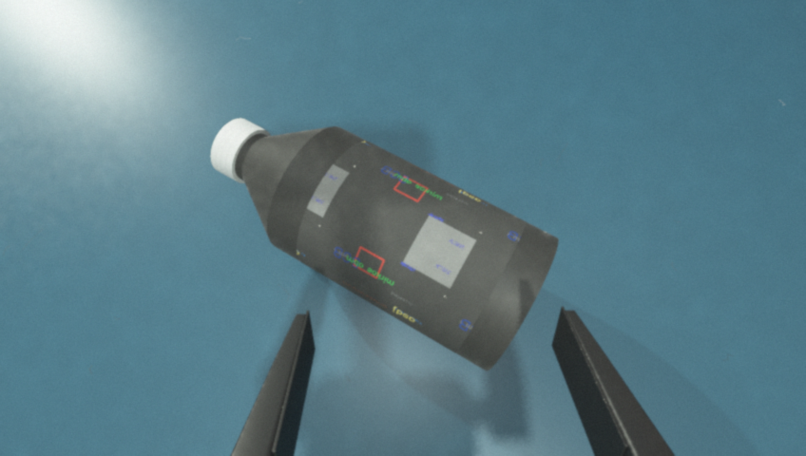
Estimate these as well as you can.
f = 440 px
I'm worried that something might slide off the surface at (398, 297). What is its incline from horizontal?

58°

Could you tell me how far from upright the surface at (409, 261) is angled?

62°

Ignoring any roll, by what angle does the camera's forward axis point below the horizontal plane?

70°

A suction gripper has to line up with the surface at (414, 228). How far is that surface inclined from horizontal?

5°

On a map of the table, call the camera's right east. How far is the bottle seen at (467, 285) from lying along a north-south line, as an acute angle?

57°

